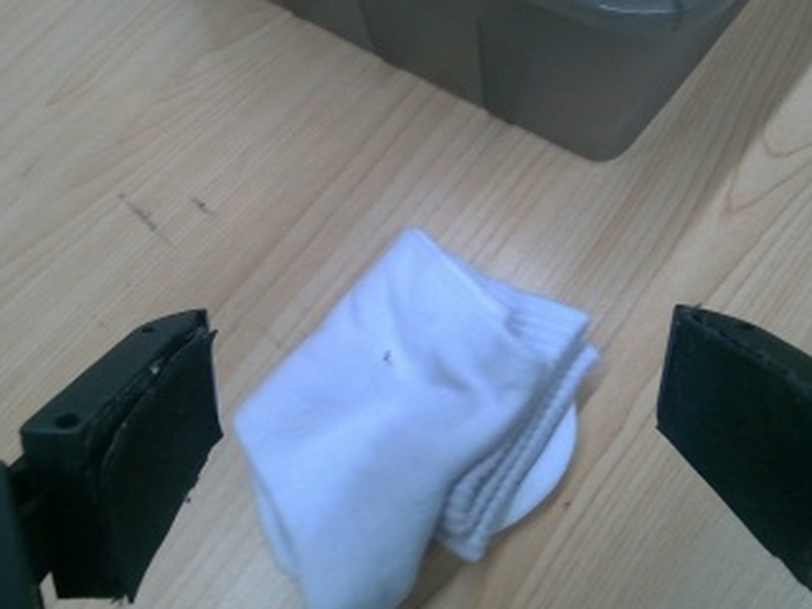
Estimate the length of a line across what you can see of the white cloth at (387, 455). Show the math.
Physical size: about 10.3 cm
Edges: (281, 567), (539, 297)
Size in pixels = sqrt((539 - 281)^2 + (567 - 297)^2) = 373 px
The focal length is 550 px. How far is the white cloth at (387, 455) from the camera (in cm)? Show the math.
Distance from the camera = focal length * physical size / size in pixels = 550 * 10.3 / 373 = 15.2 cm
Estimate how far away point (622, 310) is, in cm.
18.3
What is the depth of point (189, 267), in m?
0.223
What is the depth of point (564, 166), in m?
0.207
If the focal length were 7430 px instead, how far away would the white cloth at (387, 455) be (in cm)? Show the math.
Distance from the camera = focal length * physical size / size in pixels = 7430 * 10.3 / 373 = 205.2 cm
